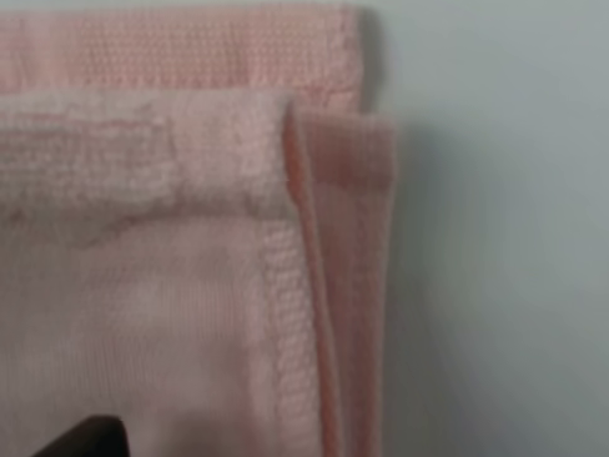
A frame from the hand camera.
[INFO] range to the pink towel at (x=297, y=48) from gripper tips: 7.6 centimeters
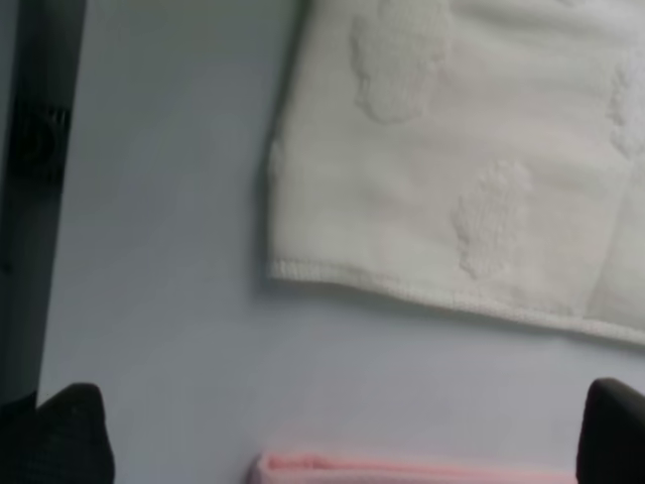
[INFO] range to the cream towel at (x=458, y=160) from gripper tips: 10.5 centimeters
